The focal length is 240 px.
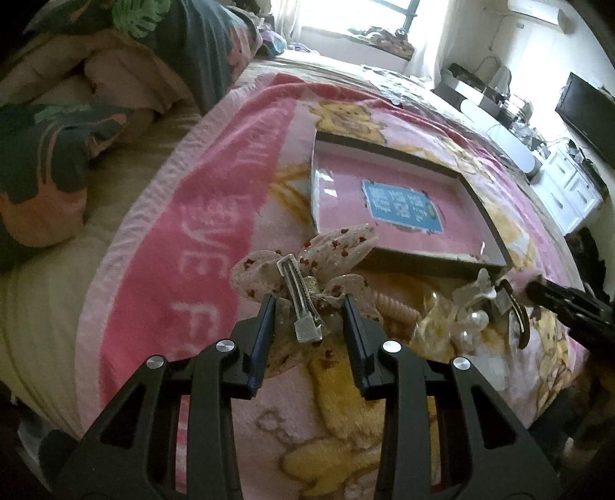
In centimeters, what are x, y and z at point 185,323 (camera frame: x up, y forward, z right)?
(-6.4, 16.8, -10.0)

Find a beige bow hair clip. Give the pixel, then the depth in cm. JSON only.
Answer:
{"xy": [308, 265], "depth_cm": 12.6}

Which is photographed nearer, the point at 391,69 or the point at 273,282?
the point at 273,282

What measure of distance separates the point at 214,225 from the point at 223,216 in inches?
0.62

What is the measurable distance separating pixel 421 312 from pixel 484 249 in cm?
20.0

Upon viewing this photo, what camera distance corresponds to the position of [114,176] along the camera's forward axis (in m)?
0.261

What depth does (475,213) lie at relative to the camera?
338 mm

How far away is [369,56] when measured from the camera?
2.007m

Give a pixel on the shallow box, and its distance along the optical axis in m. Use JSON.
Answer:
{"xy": [423, 265], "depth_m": 0.231}

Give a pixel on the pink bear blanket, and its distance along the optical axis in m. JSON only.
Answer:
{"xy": [215, 246], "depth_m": 0.221}

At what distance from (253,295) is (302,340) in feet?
0.152

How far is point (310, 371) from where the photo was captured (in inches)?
6.47

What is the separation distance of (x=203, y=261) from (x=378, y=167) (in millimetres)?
311

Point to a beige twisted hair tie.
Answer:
(396, 312)

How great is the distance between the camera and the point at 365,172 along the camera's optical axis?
13.93 inches

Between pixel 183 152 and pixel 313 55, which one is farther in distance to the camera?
pixel 313 55

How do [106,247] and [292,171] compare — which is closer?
[106,247]

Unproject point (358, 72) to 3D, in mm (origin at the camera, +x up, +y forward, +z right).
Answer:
(965, 1045, 290)

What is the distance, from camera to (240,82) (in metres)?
0.569

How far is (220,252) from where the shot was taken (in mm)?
218

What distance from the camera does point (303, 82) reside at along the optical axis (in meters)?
0.549
